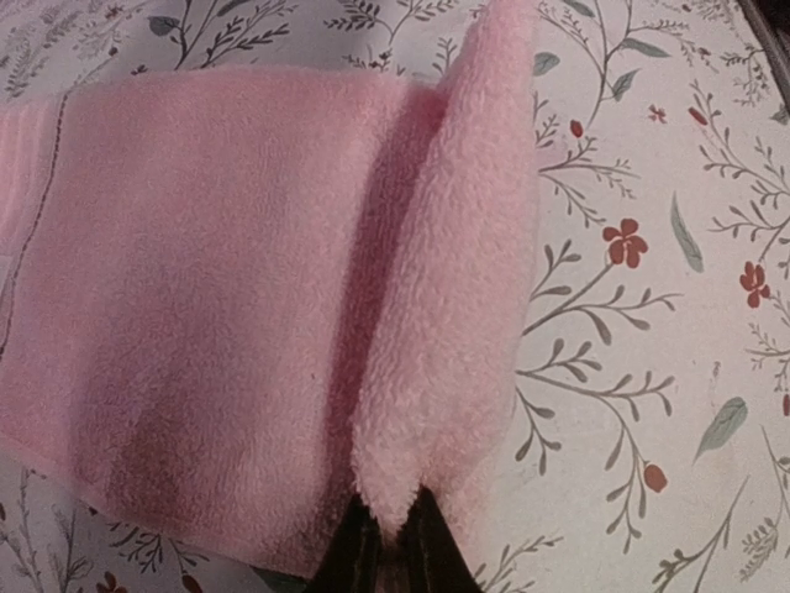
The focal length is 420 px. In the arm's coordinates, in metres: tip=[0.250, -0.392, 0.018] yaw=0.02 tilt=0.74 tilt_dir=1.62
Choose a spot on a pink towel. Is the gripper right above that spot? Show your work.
Pink towel: pixel (264, 302)
Going straight down, the gripper lands at: (393, 503)
Offset right in the picture ≈ -0.034 m
Offset up in the picture ≈ 0.052 m
Picture right, in the arm's axes = (cos(yaw), sin(yaw)) = (cos(0.02), sin(0.02)) = (1.000, 0.020)
Picture up, in the arm's axes = (-sin(yaw), cos(yaw)) = (-0.020, 1.000)
Move = offset right × picture right + offset up × picture up = -0.034 × (1.000, 0.020) + 0.052 × (-0.020, 1.000) = (-0.035, 0.051) m
Goal = tip + move = (0.250, -0.392) + (-0.035, 0.051) = (0.215, -0.341) m
Distance to move = √((-0.035)² + 0.051²) = 0.062 m
Lined up (within 0.02 m)? 0.062 ≥ 0.02, so no
